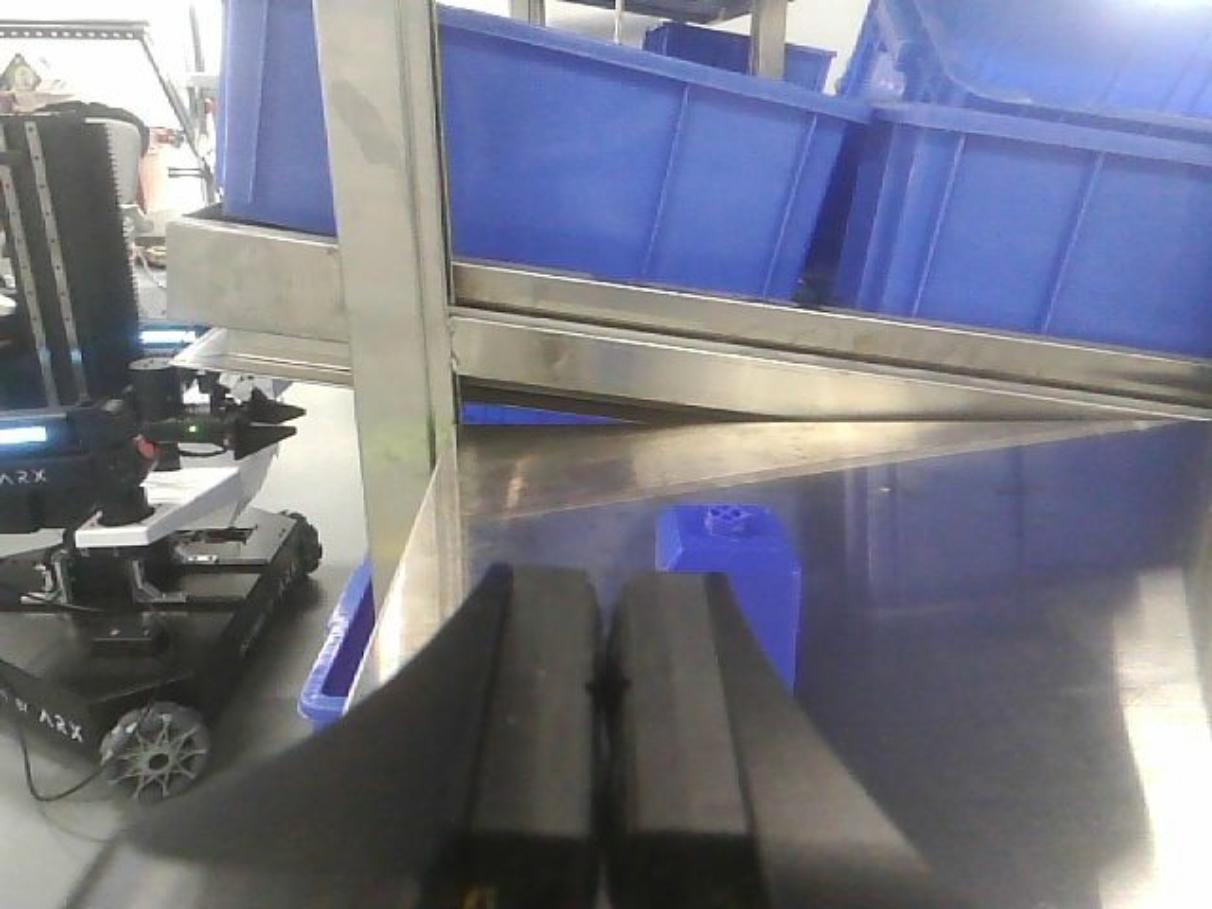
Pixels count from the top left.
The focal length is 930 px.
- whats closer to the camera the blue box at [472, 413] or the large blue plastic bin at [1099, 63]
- The blue box
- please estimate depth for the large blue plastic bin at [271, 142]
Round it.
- 66 centimeters
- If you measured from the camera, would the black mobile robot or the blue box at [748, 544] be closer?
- The blue box
